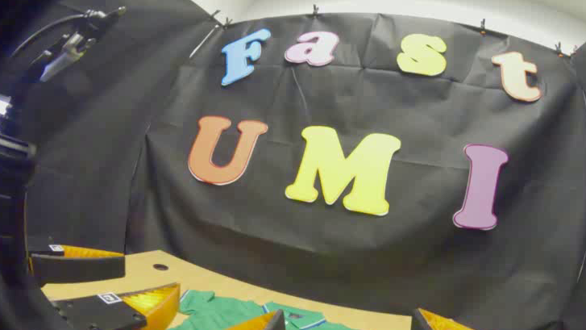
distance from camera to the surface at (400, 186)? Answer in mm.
~510 millimetres
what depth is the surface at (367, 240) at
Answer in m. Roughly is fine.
~0.52 metres
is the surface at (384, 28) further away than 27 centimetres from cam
yes
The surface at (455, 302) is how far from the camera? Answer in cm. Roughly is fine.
~40 centimetres
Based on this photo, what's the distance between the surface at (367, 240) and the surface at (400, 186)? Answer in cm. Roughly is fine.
~15 centimetres
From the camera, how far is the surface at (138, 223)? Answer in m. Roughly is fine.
~0.76 metres
